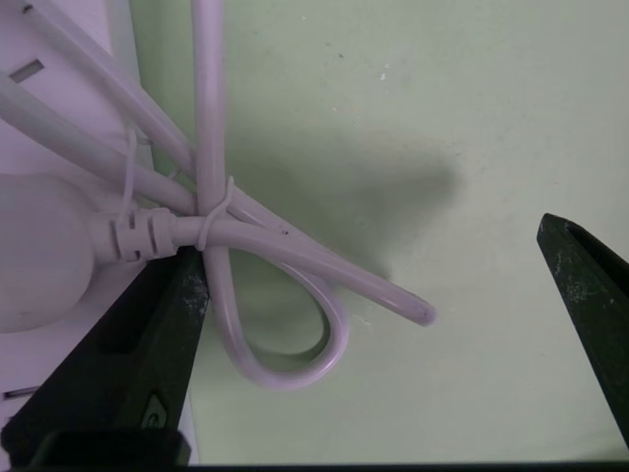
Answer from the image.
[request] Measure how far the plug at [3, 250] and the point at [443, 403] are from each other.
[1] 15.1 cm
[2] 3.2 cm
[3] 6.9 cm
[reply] [1] 15.1 cm
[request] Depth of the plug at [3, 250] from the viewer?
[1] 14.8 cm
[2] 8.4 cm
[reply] [2] 8.4 cm
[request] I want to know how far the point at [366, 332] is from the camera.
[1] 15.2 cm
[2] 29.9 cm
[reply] [1] 15.2 cm
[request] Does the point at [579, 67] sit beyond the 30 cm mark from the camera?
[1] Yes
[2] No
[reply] [2] No
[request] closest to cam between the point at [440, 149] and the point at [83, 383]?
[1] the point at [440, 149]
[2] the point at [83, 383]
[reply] [2] the point at [83, 383]
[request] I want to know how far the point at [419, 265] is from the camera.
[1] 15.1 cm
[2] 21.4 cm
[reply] [1] 15.1 cm
